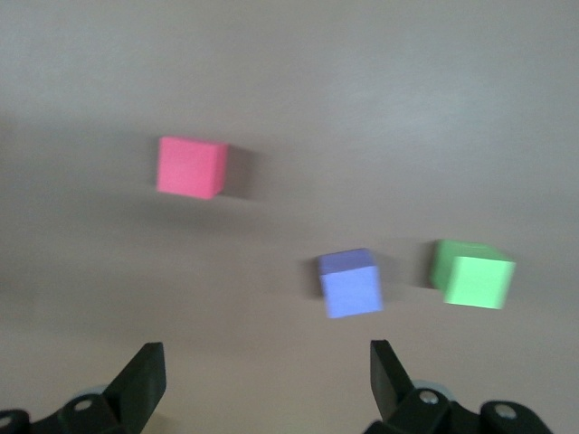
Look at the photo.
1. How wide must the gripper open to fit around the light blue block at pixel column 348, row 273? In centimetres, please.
Around 6.4 centimetres across.
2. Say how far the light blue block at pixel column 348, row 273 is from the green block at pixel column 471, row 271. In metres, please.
They're about 0.137 metres apart.
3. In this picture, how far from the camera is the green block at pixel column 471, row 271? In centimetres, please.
I'd estimate 39.0 centimetres.
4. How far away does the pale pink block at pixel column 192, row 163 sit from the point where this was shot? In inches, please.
That's 14.7 inches.
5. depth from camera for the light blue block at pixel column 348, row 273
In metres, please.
Close to 0.399 metres.
